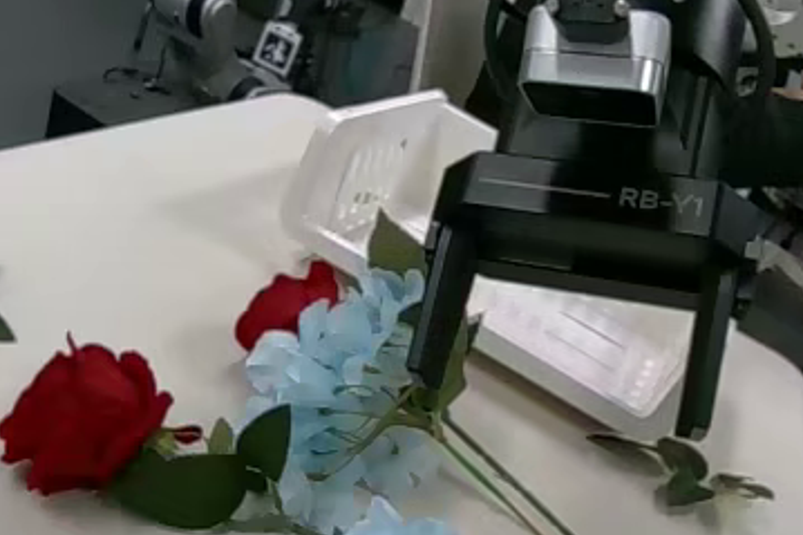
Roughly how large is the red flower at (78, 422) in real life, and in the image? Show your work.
Physical size ≈ 7.8 cm
Endpoints: (27, 478), (140, 357)
Size in the image = √((140 - 27)² + (478 - 357)²) = 166 px
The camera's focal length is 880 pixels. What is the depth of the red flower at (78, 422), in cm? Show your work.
Distance from the camera = focal length · physical size / size in the image = 880 · 7.8 / 166 = 41.3 cm
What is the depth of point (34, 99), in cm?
261.4
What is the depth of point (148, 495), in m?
0.435
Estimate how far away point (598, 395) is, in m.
0.674
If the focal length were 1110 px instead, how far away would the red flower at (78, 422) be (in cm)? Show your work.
Distance from the camera = focal length · physical size / size in the image = 1110 · 7.8 / 166 = 52.2 cm
